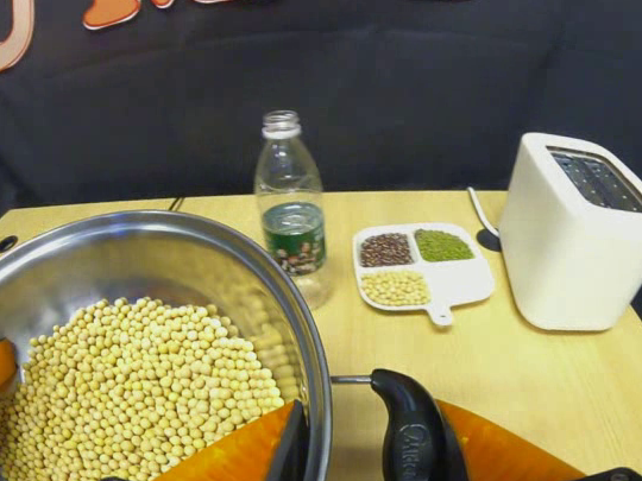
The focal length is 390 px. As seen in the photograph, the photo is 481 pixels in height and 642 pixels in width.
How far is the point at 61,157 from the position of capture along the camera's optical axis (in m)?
0.65

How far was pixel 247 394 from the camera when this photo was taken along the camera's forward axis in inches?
7.02

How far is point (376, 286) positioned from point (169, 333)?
237 mm

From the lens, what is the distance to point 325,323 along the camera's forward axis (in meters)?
0.39

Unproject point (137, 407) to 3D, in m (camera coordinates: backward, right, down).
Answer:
(-0.171, -0.098, 0.097)

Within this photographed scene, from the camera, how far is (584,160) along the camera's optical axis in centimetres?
35.9

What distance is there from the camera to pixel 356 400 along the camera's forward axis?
0.30 metres

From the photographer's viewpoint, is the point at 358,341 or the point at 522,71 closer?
the point at 358,341

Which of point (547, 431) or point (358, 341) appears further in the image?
point (358, 341)

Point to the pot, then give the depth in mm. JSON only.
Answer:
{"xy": [108, 261], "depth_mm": 230}

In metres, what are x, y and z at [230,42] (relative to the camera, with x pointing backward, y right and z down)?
(-0.519, -0.142, -0.346)

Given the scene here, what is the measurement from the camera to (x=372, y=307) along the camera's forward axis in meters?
0.40

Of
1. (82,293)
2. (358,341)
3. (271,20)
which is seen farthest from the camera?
(271,20)

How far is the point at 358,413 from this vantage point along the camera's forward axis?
0.29m

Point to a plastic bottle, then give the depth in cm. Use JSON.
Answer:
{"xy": [293, 208], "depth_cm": 32.0}

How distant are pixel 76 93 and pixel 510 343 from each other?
31.20 inches

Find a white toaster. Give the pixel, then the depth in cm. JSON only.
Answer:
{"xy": [584, 232], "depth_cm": 26.0}

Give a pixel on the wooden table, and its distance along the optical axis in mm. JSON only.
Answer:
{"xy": [547, 385], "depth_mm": 285}

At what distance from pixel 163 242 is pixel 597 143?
2.410 feet

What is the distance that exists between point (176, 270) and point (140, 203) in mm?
482

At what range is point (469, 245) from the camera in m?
0.46
